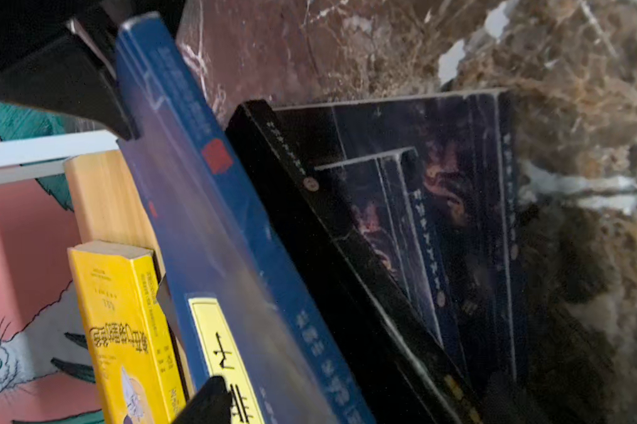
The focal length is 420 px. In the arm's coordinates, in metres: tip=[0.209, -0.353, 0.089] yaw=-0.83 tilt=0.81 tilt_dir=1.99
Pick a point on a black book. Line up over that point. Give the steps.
Black book: at (423, 405)
Spot straight below the gripper: (490, 288)
Error right in the picture ≈ -0.005 m
Error up in the picture ≈ -0.026 m
Picture right, in the arm's axes = (cos(yaw), sin(yaw)) = (cos(-0.83), sin(-0.83)) = (0.675, -0.738)
Picture up, in the arm's axes = (-sin(yaw), cos(yaw)) = (0.738, 0.675)
Move = error right * picture right + error up * picture up = -0.005 * (0.675, -0.738) + (-0.026) * (0.738, 0.675) = (-0.023, -0.014) m
Goal = tip + move = (0.209, -0.353) + (-0.023, -0.014) = (0.186, -0.367) m
Length of the move = sqrt((-0.023)^2 + (-0.014)^2) = 0.027 m
Lined up before moving (within 0.02 m)? 0.027 >= 0.02, so no
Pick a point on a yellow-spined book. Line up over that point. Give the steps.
Yellow-spined book: at (130, 345)
Spot straight below the gripper: (490, 288)
Error right in the picture ≈ -0.244 m
Error up in the picture ≈ -0.121 m
Picture right, in the arm's axes = (cos(yaw), sin(yaw)) = (cos(-0.83), sin(-0.83)) = (0.675, -0.738)
Picture up, in the arm's axes = (-sin(yaw), cos(yaw)) = (0.738, 0.675)
Move = error right * picture right + error up * picture up = -0.244 * (0.675, -0.738) + (-0.121) * (0.738, 0.675) = (-0.254, 0.098) m
Goal = tip + move = (0.209, -0.353) + (-0.254, 0.098) = (-0.045, -0.255) m
Length of the move = sqrt((-0.254)^2 + 0.098^2) = 0.272 m
Lined up before moving (within 0.02 m)? 0.272 >= 0.02, so no
